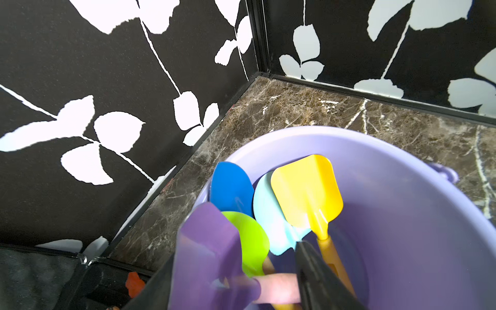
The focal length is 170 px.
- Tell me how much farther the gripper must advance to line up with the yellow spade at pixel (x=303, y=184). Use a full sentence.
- Ignoring sideways offset, the yellow spade at pixel (x=303, y=184) is ahead of the fingertips along the gripper's axis by 9.1 centimetres.
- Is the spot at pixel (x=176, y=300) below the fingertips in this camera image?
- Yes.
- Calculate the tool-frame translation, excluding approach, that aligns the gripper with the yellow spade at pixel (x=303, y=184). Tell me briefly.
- You'd move 6.6 centimetres to the right and 2.9 centimetres down.
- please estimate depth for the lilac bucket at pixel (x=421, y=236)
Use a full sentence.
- The range from the camera to the lilac bucket at pixel (x=421, y=236) is 14.3 centimetres.
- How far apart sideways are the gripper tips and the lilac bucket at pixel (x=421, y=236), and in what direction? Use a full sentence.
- The sideways correction needed to align the end effector with the lilac bucket at pixel (x=421, y=236) is 14.7 centimetres to the right.
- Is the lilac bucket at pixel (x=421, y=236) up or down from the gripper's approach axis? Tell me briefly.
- You'd move down.
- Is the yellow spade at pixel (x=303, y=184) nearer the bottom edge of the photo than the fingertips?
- No.
